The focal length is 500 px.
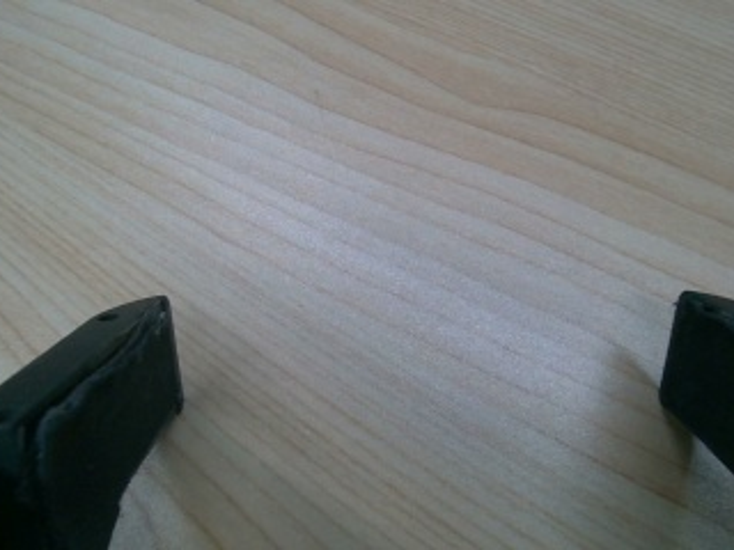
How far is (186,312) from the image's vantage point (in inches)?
4.16

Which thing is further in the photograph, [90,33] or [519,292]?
[90,33]

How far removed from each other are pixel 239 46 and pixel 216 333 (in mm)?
86

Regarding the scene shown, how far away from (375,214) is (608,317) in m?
0.06

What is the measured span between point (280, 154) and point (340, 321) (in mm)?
47

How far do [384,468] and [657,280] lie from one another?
0.234 ft

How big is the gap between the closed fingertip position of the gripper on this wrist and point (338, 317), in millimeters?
19

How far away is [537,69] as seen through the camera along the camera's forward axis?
0.14m

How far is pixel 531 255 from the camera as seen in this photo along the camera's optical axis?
110mm

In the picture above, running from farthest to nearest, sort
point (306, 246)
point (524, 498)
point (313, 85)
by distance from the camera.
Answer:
1. point (313, 85)
2. point (306, 246)
3. point (524, 498)

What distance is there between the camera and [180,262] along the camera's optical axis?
11.1 cm

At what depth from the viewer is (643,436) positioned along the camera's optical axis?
9.4 centimetres

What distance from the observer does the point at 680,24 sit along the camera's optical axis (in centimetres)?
14.4

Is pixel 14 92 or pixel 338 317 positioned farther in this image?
pixel 14 92

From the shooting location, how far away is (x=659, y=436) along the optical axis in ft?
0.31

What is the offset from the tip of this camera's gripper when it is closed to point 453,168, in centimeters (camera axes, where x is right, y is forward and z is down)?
(1.0, 0.9, -3.2)

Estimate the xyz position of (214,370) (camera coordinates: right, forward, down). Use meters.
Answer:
(-0.030, 0.100, 0.019)

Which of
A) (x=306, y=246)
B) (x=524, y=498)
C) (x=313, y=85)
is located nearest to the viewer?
(x=524, y=498)

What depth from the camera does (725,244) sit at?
0.11 m

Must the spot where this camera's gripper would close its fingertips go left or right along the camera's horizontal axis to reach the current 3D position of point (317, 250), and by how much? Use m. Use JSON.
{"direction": "left", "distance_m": 0.022}

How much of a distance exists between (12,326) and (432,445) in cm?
8.9

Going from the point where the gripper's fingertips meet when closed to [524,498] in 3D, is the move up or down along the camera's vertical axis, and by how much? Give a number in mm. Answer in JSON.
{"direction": "down", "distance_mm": 34}

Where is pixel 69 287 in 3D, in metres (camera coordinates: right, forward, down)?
(-0.064, 0.108, 0.003)

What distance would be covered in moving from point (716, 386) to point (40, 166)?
0.486ft

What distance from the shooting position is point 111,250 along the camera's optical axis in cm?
11.2

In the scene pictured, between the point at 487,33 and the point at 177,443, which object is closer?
the point at 177,443

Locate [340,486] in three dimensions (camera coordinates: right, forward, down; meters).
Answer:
(-0.005, 0.090, 0.038)
